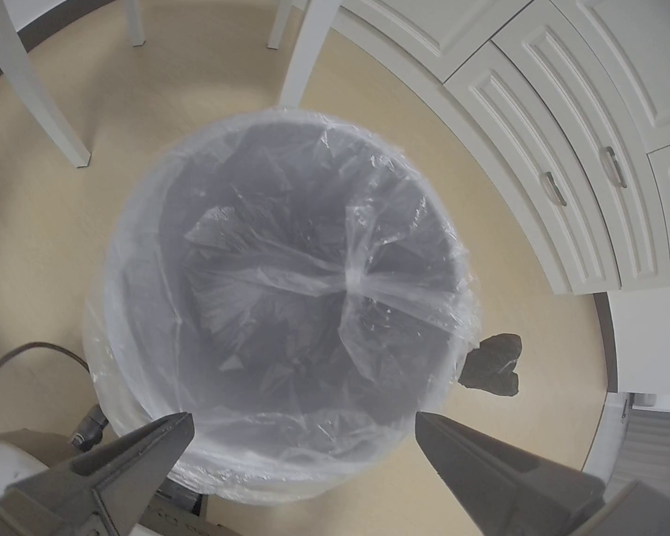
- Compute the depth of point (500, 246) in camera coordinates.
- approx. 62.6 centimetres
- Compute the depth of point (444, 219) in camera coordinates.
- approx. 19.3 centimetres
- Compute the depth of point (312, 509) in camera coordinates.
- approx. 29.9 centimetres
- Compute the depth of point (499, 256) in camera coordinates.
- approx. 61.4 centimetres
- Compute the depth of point (393, 228) in camera coordinates.
- approx. 20.6 centimetres
- Compute the depth of point (514, 384) in camera coordinates.
- approx. 30.3 centimetres
